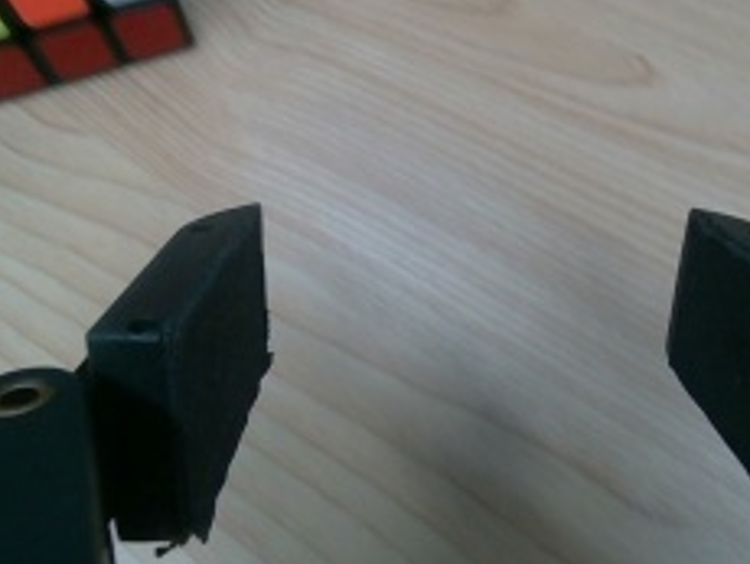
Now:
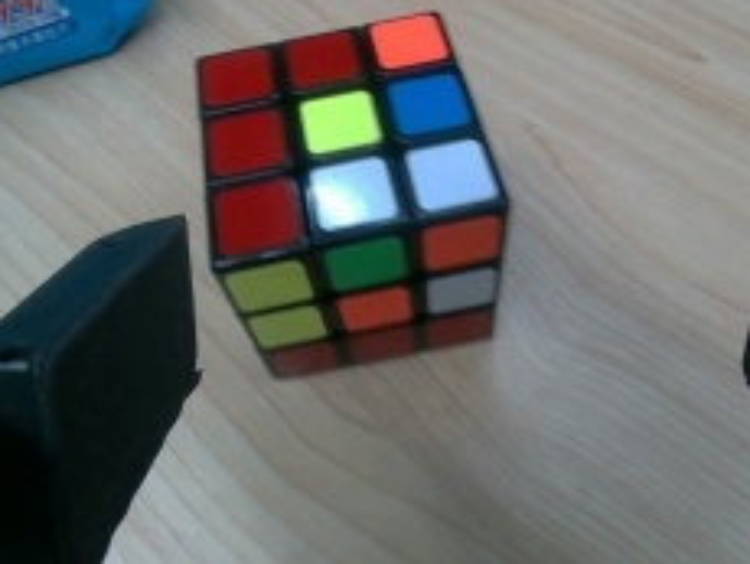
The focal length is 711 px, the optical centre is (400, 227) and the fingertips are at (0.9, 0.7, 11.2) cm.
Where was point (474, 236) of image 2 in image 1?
out of view
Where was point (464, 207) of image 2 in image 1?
out of view
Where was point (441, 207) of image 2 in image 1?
out of view
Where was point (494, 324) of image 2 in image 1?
[190, 30]
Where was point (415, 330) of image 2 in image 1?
[104, 32]
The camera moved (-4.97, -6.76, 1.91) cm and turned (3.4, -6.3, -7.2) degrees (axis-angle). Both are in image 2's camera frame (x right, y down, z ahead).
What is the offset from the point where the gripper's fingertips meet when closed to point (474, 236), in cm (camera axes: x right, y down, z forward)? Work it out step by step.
Match in image 1: out of view, so can't triangulate
Depth by eye ≈ 13.3 cm
Right of the camera = (x − centre x) × depth ÷ focal length = (474 − 400) × 13.3 ÷ 711 = 1.4 cm
Down from the camera = (y − centre y) × depth ÷ focal length = (236 − 227) × 13.3 ÷ 711 = 0.2 cm
Offset = (right, down, depth) − fingertips = (1.4, 0.2, 13.3) − (0.9, 0.7, 11.2) = (0.5, -0.5, 2.1) cm
Is that point where the fingertips would close? no
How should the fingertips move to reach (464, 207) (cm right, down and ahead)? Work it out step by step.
Match in image 1: out of view, so can't triangulate
Depth by eye ≈ 12.8 cm
Right of the camera = (x − centre x) × depth ÷ focal length = (464 − 400) × 12.8 ÷ 711 = 1.2 cm
Down from the camera = (y − centre y) × depth ÷ focal length = (207 − 227) × 12.8 ÷ 711 = -0.4 cm
Offset = (right, down, depth) − fingertips = (1.2, -0.4, 12.8) − (0.9, 0.7, 11.2) = (0.3, -1.1, 1.6) cm
Is that point where the fingertips would close? no
